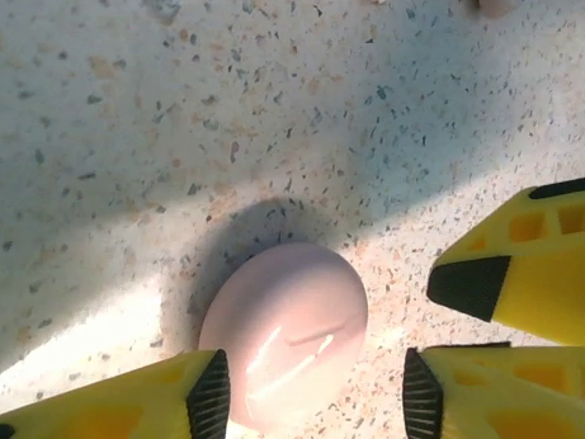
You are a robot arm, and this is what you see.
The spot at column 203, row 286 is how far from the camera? 12.4cm
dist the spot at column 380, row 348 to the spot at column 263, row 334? 8.0cm
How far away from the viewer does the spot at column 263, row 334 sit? 11.5cm
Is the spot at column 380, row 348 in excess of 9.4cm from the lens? Yes
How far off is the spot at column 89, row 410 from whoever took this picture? 7.0cm
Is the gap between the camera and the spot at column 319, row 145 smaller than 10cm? No
